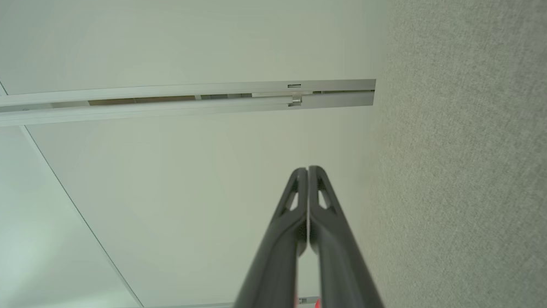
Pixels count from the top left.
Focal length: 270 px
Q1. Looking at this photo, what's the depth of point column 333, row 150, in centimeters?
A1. roughly 81.0cm

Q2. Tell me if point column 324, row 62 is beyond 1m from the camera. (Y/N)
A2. N

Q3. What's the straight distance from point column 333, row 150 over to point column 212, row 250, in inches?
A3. roughly 23.2in

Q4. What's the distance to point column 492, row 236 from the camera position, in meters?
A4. roughly 0.160m

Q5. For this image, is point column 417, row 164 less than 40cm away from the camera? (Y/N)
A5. Y

